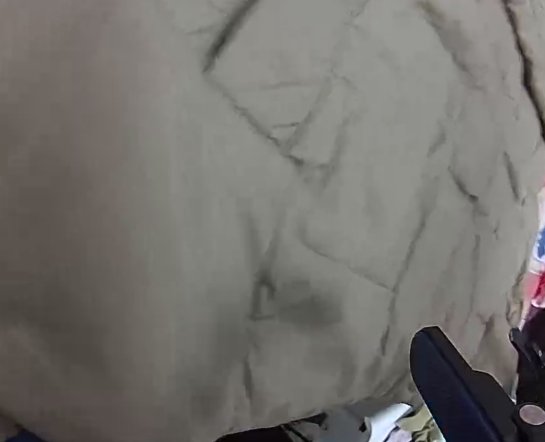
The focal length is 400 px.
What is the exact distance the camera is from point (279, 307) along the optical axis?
0.142m

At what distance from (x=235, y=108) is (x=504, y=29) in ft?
0.978

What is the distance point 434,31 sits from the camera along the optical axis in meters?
0.184

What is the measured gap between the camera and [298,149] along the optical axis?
131 millimetres

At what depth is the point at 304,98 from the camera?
129mm

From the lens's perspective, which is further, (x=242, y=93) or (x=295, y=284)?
(x=295, y=284)

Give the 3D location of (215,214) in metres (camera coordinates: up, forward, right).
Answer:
(0.002, 0.113, -0.016)

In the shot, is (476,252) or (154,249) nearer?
(154,249)

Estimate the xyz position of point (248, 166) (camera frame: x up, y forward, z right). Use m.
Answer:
(0.016, 0.118, -0.007)

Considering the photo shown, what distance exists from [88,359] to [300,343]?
0.086m

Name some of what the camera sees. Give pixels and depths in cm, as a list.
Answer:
- khaki quilted jacket (249, 96): 11.4 cm

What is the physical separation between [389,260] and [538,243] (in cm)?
64.9

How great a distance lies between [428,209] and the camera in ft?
0.667

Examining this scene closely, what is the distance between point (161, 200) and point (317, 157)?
6.1 cm

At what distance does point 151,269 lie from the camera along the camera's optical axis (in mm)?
98

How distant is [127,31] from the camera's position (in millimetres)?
83

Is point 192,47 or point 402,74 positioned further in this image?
point 402,74

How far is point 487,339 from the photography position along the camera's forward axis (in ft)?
1.275
